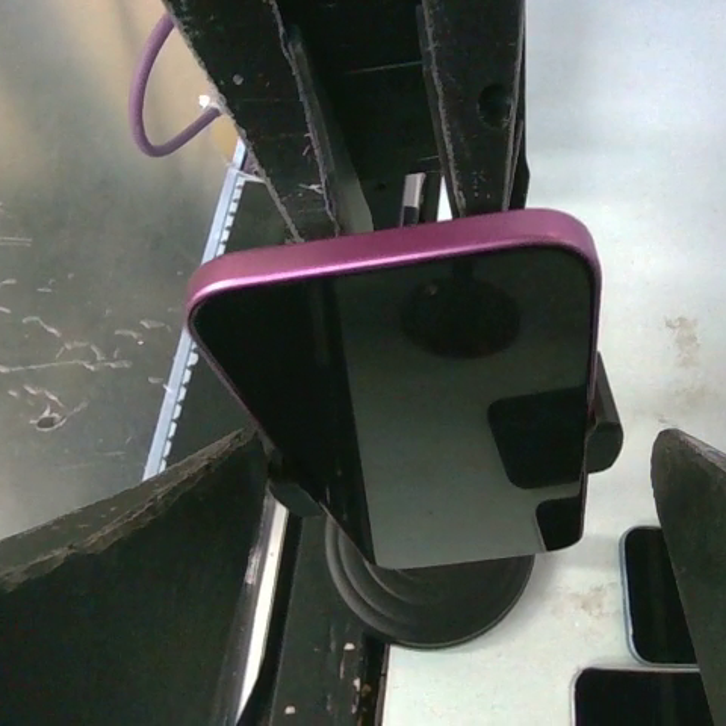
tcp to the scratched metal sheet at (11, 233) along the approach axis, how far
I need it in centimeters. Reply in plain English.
The scratched metal sheet at (11, 233) lies ahead of the gripper tips, along the gripper axis, by 23.6 cm.
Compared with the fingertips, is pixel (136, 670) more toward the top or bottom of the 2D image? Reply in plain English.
Pixel (136, 670) is nearer the bottom of the 2D image than the fingertips.
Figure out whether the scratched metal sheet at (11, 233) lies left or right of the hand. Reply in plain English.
The side of the gripper that the scratched metal sheet at (11, 233) is on is the left.
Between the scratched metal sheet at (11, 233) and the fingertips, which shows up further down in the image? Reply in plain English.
In the image, the fingertips appear further down.
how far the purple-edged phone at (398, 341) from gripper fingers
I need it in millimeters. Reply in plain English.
Measured at the fingertips, my distance to the purple-edged phone at (398, 341) is 42 mm.
